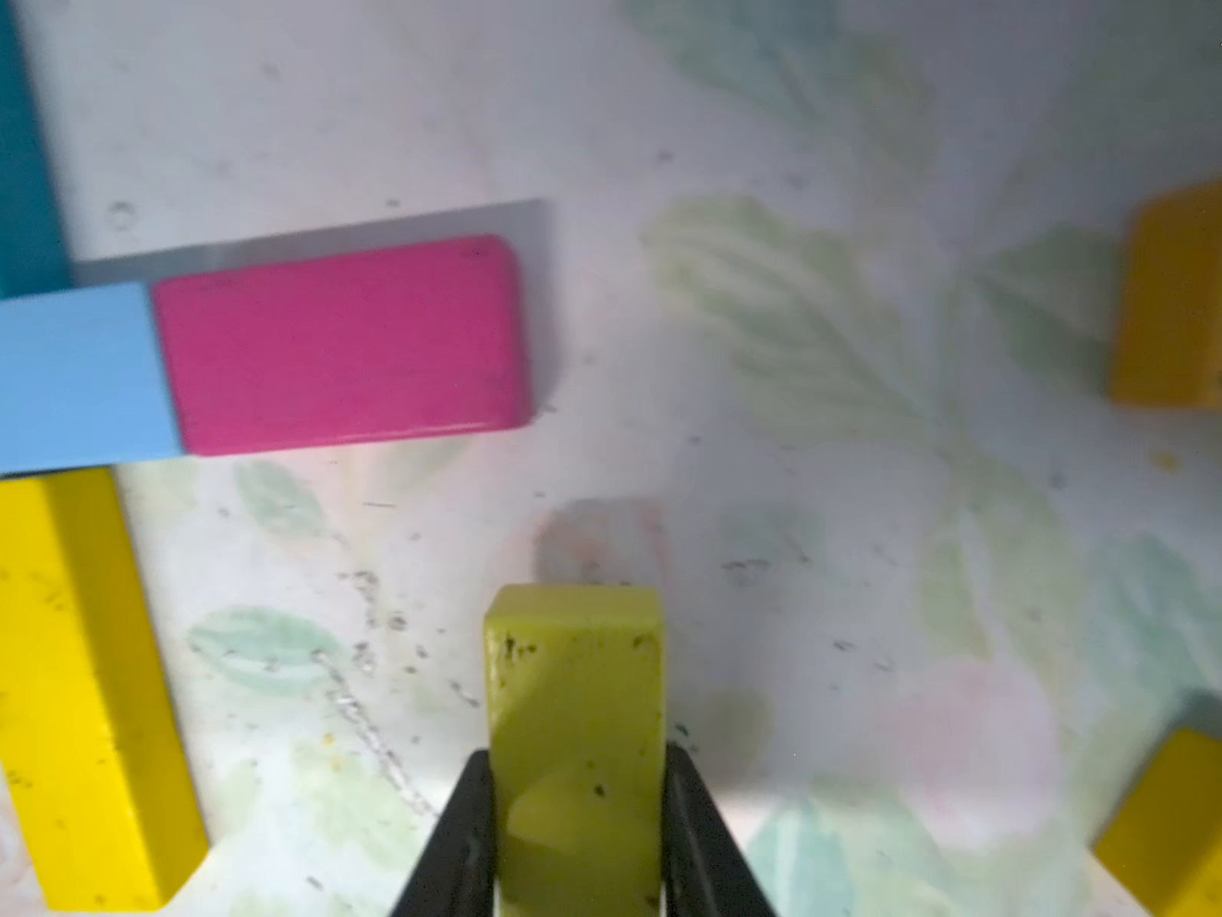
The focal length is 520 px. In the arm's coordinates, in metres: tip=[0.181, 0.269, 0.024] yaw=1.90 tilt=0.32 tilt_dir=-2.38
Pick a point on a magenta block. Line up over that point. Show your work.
Magenta block: at (371, 345)
Where the gripper would land: (584, 764)
Error right in the picture ~ -0.036 m
Error up in the picture ~ 0.070 m
Picture right, in the arm's axes = (cos(yaw), sin(yaw)) = (cos(1.90), sin(1.90)) = (-0.323, 0.946)
Picture up, in the arm's axes = (-sin(yaw), cos(yaw)) = (-0.946, -0.323)
Move = error right * picture right + error up * picture up = -0.036 * (-0.323, 0.946) + 0.070 * (-0.946, -0.323) = (-0.055, -0.057) m
Goal = tip + move = (0.181, 0.269) + (-0.055, -0.057) = (0.126, 0.212) m
Length of the move = sqrt((-0.055)**2 + (-0.057)**2) = 0.079 m
Lined up already (within 0.02 m)? 0.079 >= 0.02, so no
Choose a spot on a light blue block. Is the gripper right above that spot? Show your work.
Light blue block: at (25, 383)
Where the gripper would land: (584, 764)
Error right in the picture ~ -0.100 m
Error up in the picture ~ 0.064 m
Picture right, in the arm's axes = (cos(yaw), sin(yaw)) = (cos(1.90), sin(1.90)) = (-0.323, 0.946)
Picture up, in the arm's axes = (-sin(yaw), cos(yaw)) = (-0.946, -0.323)
Move = error right * picture right + error up * picture up = -0.100 * (-0.323, 0.946) + 0.064 * (-0.946, -0.323) = (-0.028, -0.115) m
Goal = tip + move = (0.181, 0.269) + (-0.028, -0.115) = (0.153, 0.154) m
Length of the move = sqrt((-0.028)**2 + (-0.115)**2) = 0.118 m
Lined up (within 0.02 m)? 0.118 >= 0.02, so no
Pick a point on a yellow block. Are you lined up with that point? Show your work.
Yellow block: at (30, 539)
Where the gripper would land: (584, 764)
Error right in the picture ~ -0.106 m
Error up in the picture ~ 0.036 m
Picture right, in the arm's axes = (cos(yaw), sin(yaw)) = (cos(1.90), sin(1.90)) = (-0.323, 0.946)
Picture up, in the arm's axes = (-sin(yaw), cos(yaw)) = (-0.946, -0.323)
Move = error right * picture right + error up * picture up = -0.106 * (-0.323, 0.946) + 0.036 * (-0.946, -0.323) = (0.000, -0.112) m
Goal = tip + move = (0.181, 0.269) + (0.000, -0.112) = (0.181, 0.157) m
Length of the move = sqrt(0.000**2 + (-0.112)**2) = 0.112 m
Lined up (within 0.02 m)? 0.112 >= 0.02, so no
